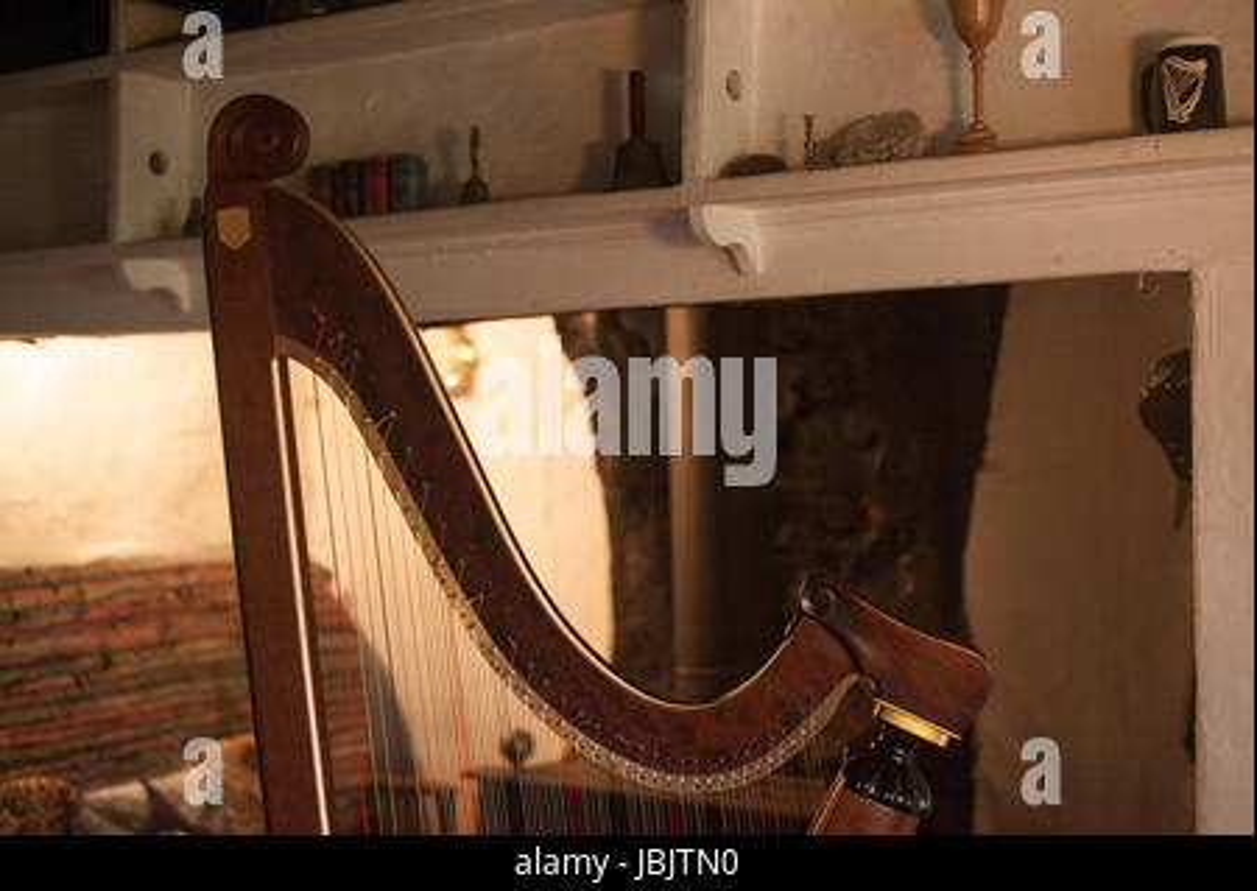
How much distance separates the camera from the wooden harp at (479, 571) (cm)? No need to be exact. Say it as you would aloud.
one hundred ninety-six centimetres
